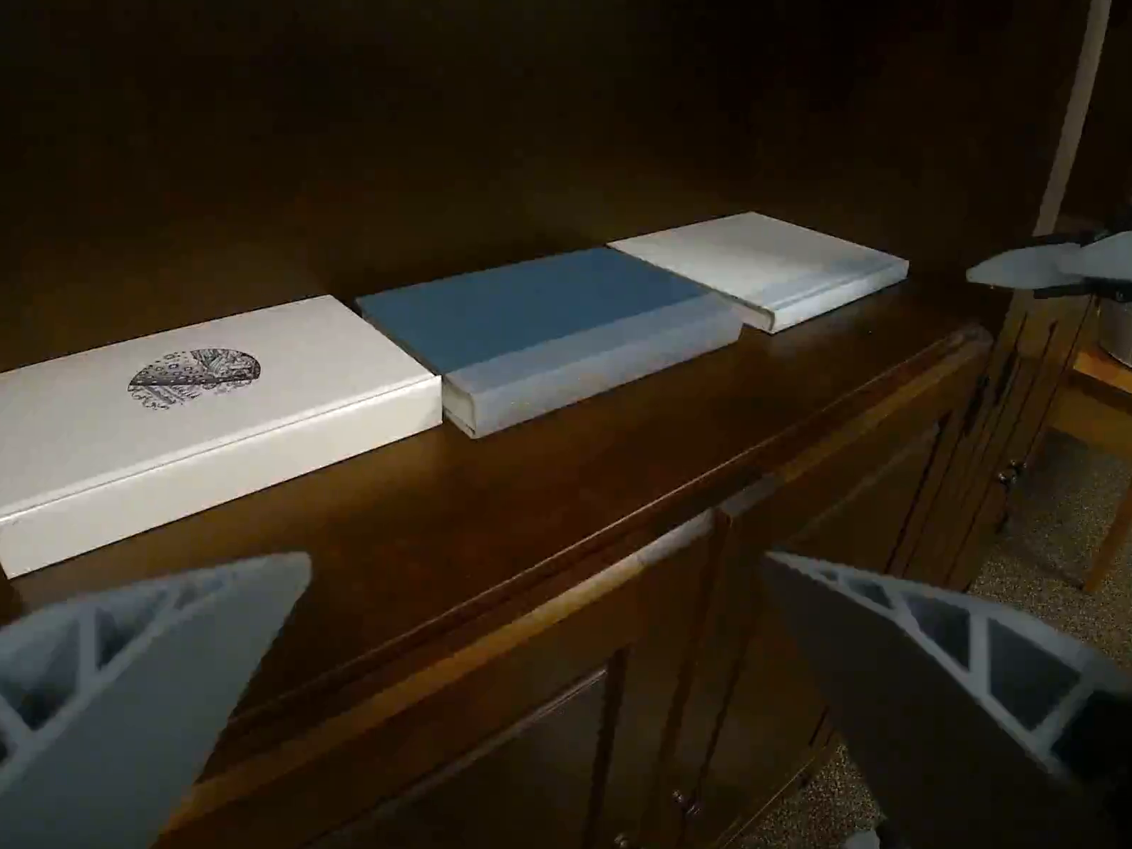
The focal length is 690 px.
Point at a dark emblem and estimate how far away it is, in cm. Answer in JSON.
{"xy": [176, 376], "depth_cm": 38.7}
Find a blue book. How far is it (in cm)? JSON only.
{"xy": [531, 337], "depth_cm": 44.9}
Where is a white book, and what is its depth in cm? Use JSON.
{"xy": [119, 440], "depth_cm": 32.8}
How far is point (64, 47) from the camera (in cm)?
33.9
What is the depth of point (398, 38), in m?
0.458
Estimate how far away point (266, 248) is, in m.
0.461
